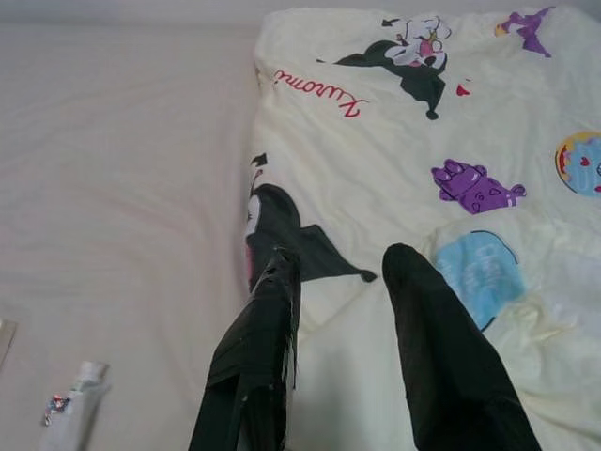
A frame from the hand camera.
Query: please estimate depth for the small white tube @ (x=75, y=408)
Measure in m.
Result: 0.213 meters
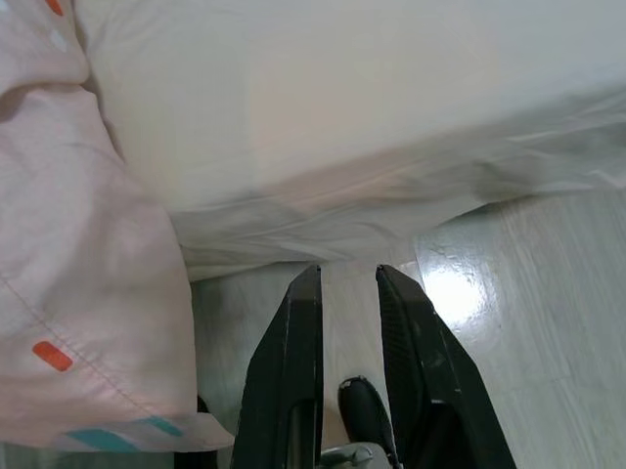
Query: please estimate depth for the spot at pixel (x=574, y=100)
Measure in m.
Result: 0.210 meters
